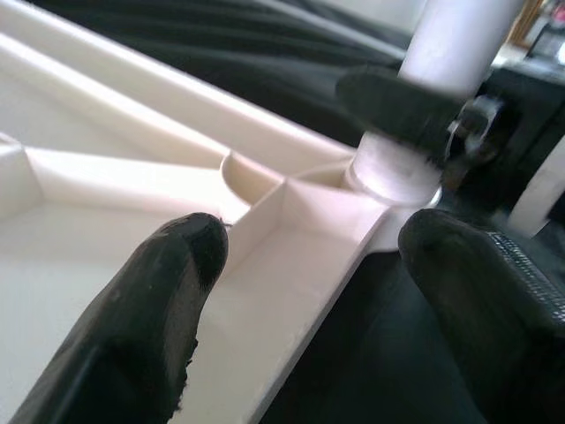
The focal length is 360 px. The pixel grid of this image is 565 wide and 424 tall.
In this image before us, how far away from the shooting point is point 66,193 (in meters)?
0.176

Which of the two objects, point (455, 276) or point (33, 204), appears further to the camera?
point (33, 204)

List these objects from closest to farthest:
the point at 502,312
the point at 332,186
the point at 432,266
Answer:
the point at 502,312
the point at 432,266
the point at 332,186

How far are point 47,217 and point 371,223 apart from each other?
157 millimetres

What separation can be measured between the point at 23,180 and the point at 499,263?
0.197m

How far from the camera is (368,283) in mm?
187

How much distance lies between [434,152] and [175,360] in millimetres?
121

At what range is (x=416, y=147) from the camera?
0.480ft

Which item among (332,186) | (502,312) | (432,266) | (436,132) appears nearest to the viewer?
(502,312)

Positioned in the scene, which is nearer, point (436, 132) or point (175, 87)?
point (436, 132)

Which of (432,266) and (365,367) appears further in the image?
(365,367)

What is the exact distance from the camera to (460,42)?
0.451ft

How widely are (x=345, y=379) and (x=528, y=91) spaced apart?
0.426 ft

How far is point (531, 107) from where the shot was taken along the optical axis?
0.124 metres

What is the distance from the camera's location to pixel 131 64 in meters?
0.260

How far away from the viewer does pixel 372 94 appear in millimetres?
154

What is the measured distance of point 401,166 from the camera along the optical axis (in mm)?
168

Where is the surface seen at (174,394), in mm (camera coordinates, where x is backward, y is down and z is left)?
(-68, 35, 22)

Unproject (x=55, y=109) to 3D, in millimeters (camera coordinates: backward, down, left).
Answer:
(-228, -65, 151)

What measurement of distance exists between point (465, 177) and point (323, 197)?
66 mm

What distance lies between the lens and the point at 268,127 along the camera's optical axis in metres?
0.228

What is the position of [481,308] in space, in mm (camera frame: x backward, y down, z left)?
(-67, 19, -37)
